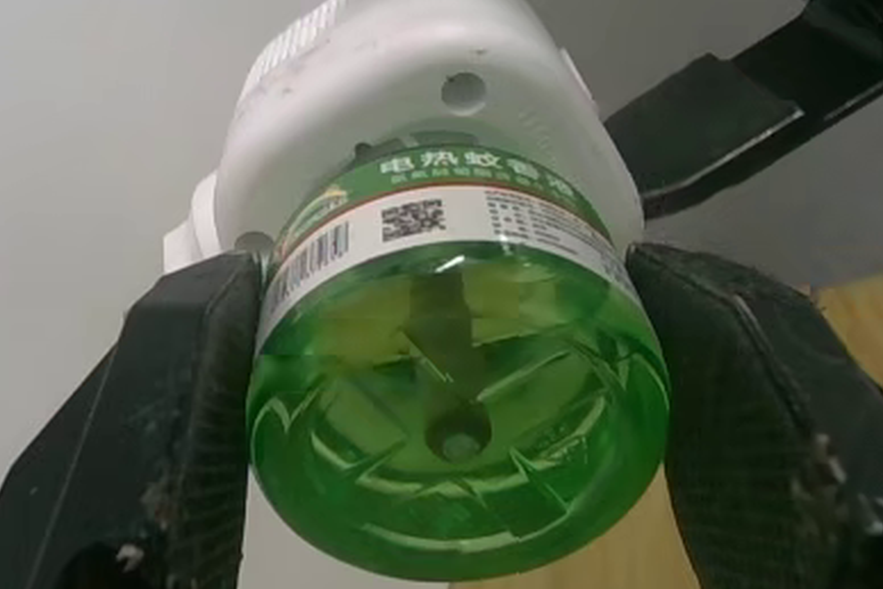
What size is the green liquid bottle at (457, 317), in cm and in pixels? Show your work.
Physical size: about 4.3 cm
Endpoints: (457, 146), (457, 578)
Apparent size = 578 - 146 = 432 px
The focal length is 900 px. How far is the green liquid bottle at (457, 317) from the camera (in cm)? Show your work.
Depth = focal length * physical size / apparent size = 900 * 4.3 / 432 = 9.0 cm
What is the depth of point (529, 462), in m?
0.09
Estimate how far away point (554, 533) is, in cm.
8.7
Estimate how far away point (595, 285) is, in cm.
7.9
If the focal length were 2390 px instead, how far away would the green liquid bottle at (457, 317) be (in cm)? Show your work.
Depth = focal length * physical size / apparent size = 2390 * 4.3 / 432 = 23.8 cm
